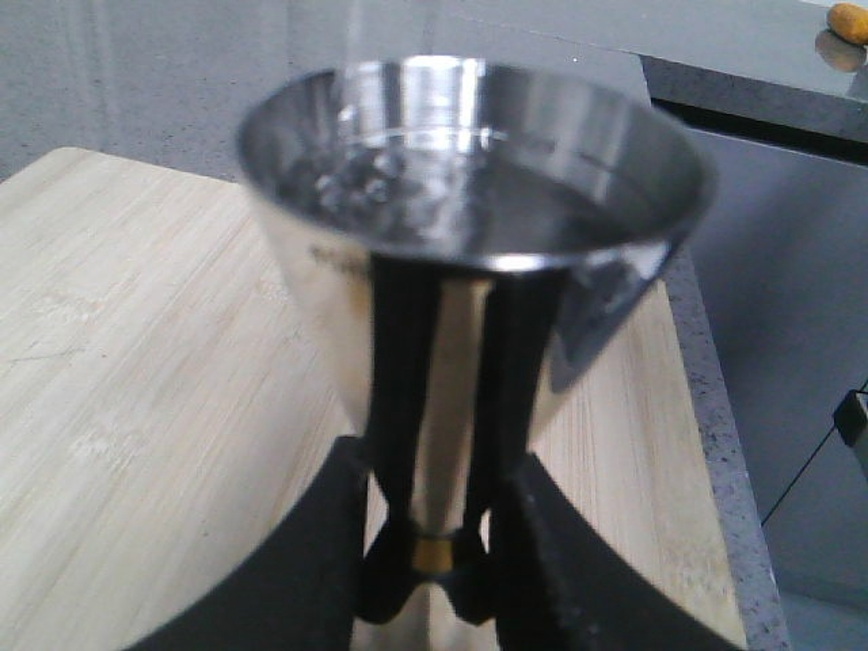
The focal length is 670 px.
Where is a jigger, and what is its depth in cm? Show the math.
Pixel: (468, 223)
Opposite edges: (435, 57), (435, 583)
Apparent size = 583 − 57 = 526 px
Actual size ≈ 8.5 cm
Distance = focal length × actual size ÷ apparent size = 670 × 8.5 ÷ 526 = 10.8 cm
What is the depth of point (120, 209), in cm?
29.4
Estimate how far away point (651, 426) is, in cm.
23.7
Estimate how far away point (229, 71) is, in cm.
46.0
